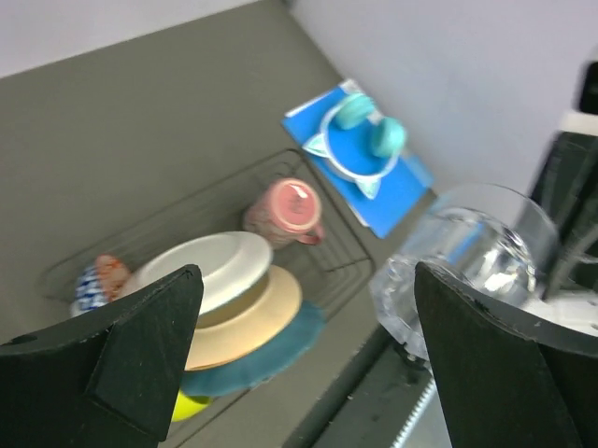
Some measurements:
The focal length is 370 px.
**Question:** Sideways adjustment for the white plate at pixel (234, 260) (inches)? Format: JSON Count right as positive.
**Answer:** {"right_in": -3.4}

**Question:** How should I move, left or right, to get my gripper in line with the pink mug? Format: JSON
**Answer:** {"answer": "left"}

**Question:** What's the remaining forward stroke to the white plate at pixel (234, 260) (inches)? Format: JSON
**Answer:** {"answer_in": 6.6}

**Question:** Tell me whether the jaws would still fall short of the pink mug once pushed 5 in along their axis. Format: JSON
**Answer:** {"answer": true}

